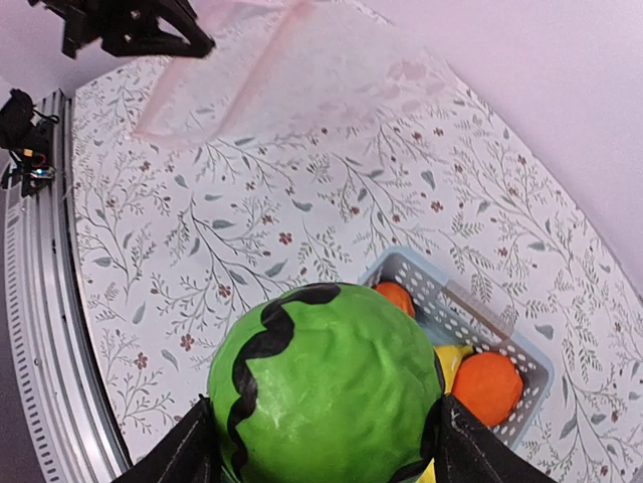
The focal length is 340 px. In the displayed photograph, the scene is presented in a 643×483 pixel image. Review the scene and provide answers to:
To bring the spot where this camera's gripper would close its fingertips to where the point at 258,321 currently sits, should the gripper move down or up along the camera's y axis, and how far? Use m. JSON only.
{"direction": "up", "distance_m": 0.030}

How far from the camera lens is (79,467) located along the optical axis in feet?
0.891

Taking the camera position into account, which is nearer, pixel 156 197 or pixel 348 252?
pixel 348 252

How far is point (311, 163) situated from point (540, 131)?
15.00 inches

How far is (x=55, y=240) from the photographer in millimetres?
407

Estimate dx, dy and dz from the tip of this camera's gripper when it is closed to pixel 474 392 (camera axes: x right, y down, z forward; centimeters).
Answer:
(13.4, 8.5, 17.2)

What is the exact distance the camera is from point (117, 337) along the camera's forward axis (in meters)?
0.349

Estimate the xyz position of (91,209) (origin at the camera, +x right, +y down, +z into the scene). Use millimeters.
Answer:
(-345, -44, 431)

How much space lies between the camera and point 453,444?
0.238ft

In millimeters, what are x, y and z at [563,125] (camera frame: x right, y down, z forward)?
(373, -177, 422)

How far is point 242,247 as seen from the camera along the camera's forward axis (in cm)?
40.6

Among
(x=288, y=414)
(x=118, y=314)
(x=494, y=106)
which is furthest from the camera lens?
(x=494, y=106)

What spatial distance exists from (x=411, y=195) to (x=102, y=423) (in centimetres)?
48.2

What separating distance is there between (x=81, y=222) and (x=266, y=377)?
490 mm

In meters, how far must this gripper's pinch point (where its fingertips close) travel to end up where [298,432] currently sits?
0.026

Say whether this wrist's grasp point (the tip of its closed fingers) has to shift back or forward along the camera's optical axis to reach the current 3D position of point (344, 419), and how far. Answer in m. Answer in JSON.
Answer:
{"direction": "back", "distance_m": 0.023}

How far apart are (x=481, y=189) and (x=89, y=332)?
1.834ft

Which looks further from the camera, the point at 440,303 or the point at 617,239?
the point at 617,239

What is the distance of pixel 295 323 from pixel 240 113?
0.498 meters

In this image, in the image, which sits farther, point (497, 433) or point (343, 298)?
point (497, 433)

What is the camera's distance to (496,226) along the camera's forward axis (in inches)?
16.61

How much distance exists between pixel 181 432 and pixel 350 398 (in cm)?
4.2

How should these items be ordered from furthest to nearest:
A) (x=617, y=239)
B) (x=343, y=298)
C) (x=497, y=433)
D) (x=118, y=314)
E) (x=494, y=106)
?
(x=494, y=106), (x=617, y=239), (x=118, y=314), (x=497, y=433), (x=343, y=298)

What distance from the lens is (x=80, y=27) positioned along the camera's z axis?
0.158 meters

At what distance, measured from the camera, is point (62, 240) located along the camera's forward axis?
40.8 centimetres

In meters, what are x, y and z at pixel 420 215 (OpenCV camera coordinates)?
(0.125, -0.030, 0.428)

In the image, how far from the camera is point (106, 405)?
317 millimetres
